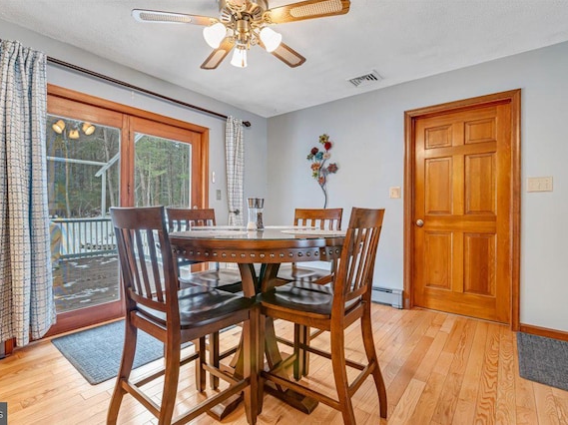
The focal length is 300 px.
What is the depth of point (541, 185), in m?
2.414
